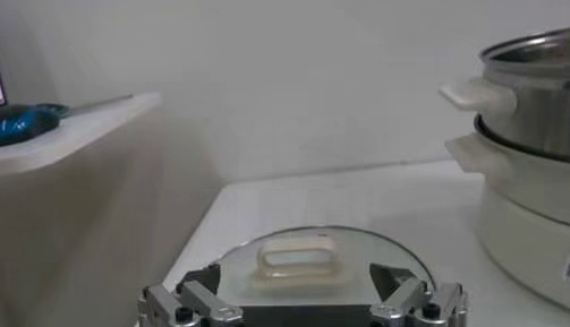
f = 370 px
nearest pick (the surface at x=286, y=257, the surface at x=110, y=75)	surface at x=286, y=257
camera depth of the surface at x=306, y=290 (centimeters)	39.9
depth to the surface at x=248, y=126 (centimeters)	71.8
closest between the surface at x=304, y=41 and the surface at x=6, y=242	surface at x=304, y=41
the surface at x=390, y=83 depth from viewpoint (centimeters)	66.6
